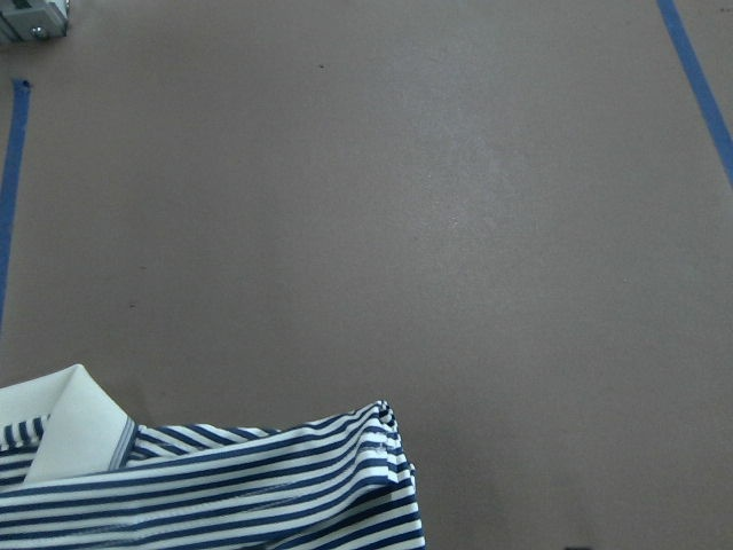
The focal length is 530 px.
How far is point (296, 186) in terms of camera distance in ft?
0.97

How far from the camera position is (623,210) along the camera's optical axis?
280mm

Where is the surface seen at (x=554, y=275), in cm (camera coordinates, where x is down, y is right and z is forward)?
(0.1, 9.5, 27.0)

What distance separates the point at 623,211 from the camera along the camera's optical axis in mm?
280

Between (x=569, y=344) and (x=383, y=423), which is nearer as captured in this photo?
(x=383, y=423)

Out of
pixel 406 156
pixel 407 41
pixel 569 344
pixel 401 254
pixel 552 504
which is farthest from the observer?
pixel 407 41

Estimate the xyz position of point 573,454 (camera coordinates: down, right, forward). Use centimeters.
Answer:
(8.2, 9.3, 23.9)

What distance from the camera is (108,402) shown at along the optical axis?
0.25m

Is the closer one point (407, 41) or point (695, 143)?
point (695, 143)

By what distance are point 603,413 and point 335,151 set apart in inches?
7.62

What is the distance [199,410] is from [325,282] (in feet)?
0.29

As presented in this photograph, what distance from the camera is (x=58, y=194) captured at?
300mm

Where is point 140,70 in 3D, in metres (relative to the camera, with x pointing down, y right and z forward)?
(-0.126, -0.142, 0.330)

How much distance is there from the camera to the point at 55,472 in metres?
0.24

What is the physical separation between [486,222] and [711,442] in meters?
0.14

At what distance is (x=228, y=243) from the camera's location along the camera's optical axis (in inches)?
11.19

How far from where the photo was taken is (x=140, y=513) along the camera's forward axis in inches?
9.12

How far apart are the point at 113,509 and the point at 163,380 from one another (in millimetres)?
59

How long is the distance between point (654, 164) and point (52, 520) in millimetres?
344

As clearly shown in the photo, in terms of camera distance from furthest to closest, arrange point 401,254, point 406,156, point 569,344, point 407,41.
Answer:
point 407,41, point 406,156, point 401,254, point 569,344

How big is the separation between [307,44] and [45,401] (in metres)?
0.25

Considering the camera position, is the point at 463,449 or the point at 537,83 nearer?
the point at 463,449

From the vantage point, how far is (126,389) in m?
0.26
